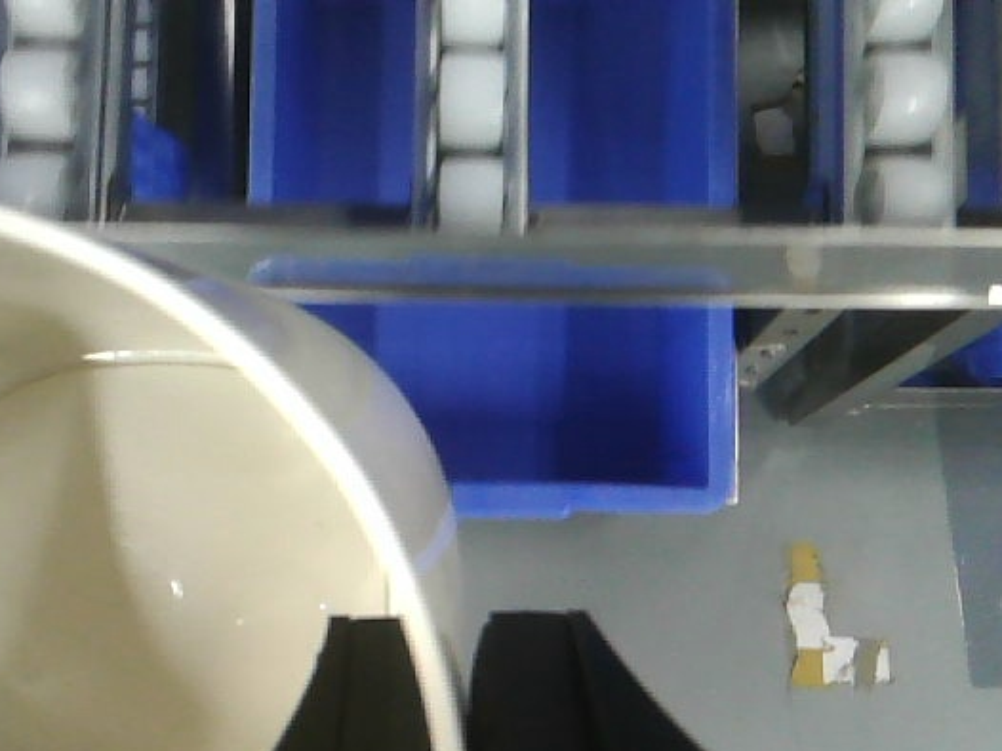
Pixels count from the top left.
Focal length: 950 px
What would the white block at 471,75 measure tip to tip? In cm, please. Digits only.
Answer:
3.3
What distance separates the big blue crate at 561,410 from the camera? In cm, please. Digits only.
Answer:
81.2
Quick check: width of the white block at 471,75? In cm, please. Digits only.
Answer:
2.2
